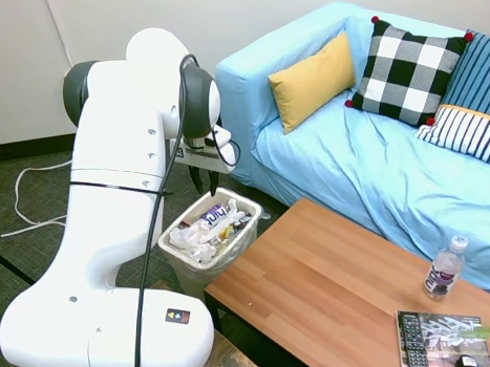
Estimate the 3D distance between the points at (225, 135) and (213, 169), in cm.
10.1
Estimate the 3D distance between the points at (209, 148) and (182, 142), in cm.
10.5
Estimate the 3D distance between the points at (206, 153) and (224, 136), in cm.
7.3
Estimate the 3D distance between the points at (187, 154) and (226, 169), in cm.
12.9
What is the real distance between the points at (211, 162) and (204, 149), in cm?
3.9
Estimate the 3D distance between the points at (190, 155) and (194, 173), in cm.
6.1
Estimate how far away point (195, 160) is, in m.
1.14
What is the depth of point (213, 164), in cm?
111.5
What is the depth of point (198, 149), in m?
1.10
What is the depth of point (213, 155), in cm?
110.2
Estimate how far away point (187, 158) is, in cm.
115.3
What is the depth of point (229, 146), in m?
1.09
